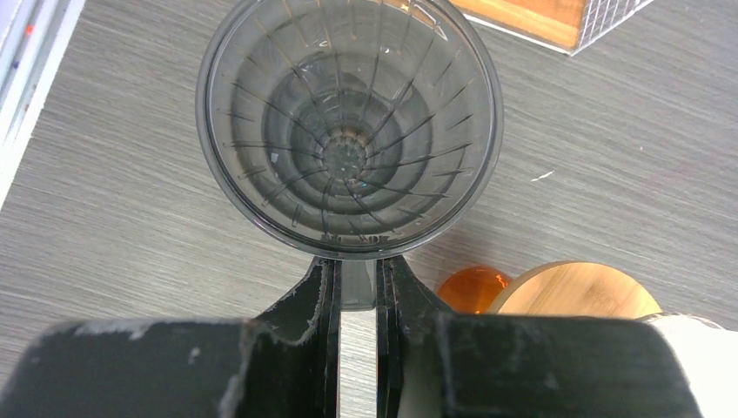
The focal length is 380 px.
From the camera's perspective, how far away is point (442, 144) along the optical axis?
0.150 metres

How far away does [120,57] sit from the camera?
1.017 ft

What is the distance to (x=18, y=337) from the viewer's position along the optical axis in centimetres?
29.2

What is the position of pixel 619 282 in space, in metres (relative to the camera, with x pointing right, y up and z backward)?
(0.141, -0.041, -0.210)

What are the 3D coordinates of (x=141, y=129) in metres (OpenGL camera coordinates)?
(-0.189, 0.067, -0.310)

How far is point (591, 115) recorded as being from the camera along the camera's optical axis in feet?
1.214

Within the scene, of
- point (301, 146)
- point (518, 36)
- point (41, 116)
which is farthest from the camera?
point (518, 36)

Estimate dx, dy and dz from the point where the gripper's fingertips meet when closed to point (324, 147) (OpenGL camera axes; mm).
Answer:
(-19, 49, -34)

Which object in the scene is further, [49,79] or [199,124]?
[49,79]

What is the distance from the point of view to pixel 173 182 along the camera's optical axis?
0.313 meters

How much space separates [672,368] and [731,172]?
50.8cm

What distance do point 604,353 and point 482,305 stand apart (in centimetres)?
30.0

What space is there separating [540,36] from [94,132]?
0.405 metres

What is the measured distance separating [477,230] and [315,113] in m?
0.224

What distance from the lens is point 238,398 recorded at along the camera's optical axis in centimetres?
3.0

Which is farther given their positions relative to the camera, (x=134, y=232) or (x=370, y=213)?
(x=134, y=232)

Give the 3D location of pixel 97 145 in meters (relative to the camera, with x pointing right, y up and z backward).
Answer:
(-0.223, 0.052, -0.305)

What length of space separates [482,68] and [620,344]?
12.0 cm

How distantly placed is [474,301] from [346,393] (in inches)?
5.38

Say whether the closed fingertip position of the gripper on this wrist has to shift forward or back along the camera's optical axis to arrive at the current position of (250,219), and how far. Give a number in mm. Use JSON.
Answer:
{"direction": "back", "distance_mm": 26}

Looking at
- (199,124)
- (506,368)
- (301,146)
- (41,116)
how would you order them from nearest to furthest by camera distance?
(506,368) < (199,124) < (301,146) < (41,116)

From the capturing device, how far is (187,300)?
311 mm

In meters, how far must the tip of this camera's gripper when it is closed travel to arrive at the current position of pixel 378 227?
0.018

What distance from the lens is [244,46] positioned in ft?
0.440

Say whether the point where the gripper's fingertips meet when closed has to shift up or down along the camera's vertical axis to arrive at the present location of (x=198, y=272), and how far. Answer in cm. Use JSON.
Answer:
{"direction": "down", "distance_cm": 3.4}

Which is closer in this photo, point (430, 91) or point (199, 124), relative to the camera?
point (199, 124)

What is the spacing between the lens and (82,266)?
0.300 metres
